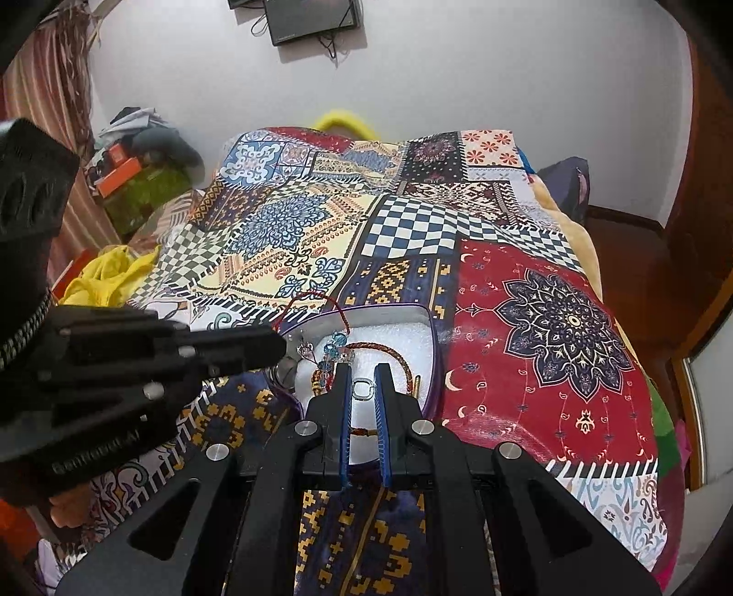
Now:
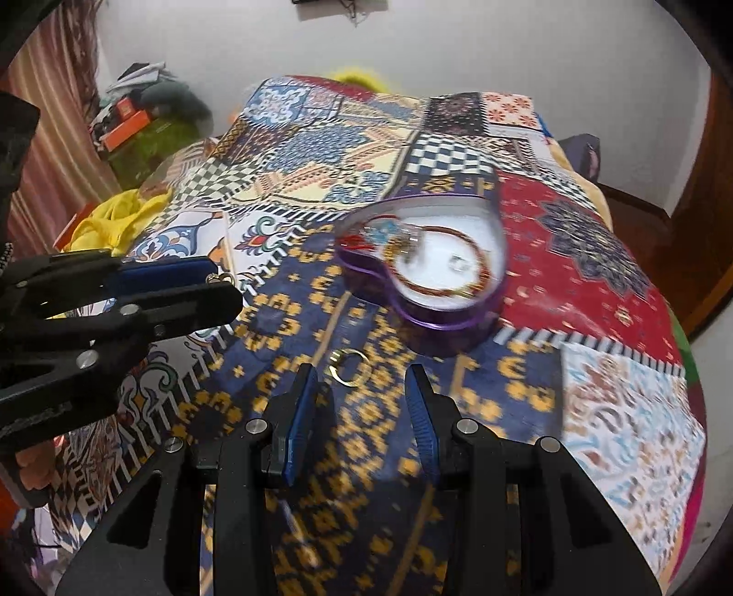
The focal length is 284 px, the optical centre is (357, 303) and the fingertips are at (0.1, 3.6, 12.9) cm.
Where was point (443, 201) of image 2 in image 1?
[381, 310]
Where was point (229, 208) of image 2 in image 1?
[193, 297]
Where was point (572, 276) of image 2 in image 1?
[527, 384]
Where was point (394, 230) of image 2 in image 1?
[326, 351]
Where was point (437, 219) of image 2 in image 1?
[374, 331]
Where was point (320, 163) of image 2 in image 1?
[277, 248]
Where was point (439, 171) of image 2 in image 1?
[396, 251]
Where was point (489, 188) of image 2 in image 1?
[446, 273]
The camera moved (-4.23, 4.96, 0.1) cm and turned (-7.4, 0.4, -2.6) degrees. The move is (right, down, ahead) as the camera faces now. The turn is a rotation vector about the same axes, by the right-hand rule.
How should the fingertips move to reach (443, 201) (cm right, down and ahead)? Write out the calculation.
Same point in image 1: (381, 310)
Lens distortion: too large to triangulate
Depth: about 16.8 cm
Right of the camera: about 5.5 cm
Down from the camera: about -6.5 cm
Offset = (right, down, depth) - fingertips = (5.5, -6.5, 16.8) - (0.1, 3.6, 12.9) = (5.4, -10.1, 3.9) cm
Between the fingers? no
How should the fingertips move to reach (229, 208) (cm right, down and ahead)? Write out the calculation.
Same point in image 1: (193, 297)
Lens distortion: too large to triangulate
Depth: about 25.9 cm
Right of the camera: about -13.2 cm
Down from the camera: about -9.7 cm
Offset = (right, down, depth) - fingertips = (-13.2, -9.7, 25.9) - (0.1, 3.6, 12.9) = (-13.3, -13.3, 13.0) cm
Between the fingers? no
